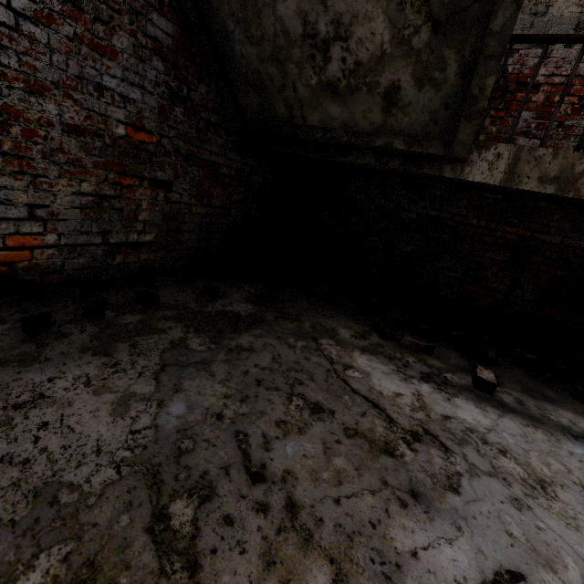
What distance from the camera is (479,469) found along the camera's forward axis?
4.59 feet

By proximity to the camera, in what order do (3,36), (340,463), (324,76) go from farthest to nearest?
(324,76), (3,36), (340,463)

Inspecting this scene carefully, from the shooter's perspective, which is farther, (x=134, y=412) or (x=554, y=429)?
(x=554, y=429)

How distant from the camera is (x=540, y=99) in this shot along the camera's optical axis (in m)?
3.45

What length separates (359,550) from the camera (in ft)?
3.13

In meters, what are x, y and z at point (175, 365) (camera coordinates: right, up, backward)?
(-0.66, -0.41, -1.65)

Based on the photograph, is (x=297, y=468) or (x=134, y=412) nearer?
(x=297, y=468)

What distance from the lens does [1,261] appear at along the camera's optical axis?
1893mm

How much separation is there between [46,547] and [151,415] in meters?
0.52

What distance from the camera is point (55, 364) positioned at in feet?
4.76

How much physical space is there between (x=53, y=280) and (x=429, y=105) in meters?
3.16

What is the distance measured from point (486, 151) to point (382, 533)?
113 inches

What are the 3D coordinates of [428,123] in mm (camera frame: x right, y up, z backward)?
(1113, 1374, -2383)

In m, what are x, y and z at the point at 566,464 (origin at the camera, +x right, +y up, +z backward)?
(1.47, -0.93, -1.56)

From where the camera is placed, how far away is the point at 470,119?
2.13m

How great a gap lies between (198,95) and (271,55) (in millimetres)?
789

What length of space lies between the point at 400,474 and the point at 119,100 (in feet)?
9.80

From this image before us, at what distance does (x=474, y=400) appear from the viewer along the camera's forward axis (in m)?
1.98

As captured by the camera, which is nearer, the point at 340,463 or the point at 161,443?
the point at 161,443

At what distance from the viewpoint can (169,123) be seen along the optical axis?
260 centimetres

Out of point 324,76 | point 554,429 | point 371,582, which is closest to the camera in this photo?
point 371,582

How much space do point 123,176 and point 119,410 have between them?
77.0 inches

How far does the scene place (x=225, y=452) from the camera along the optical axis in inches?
46.9
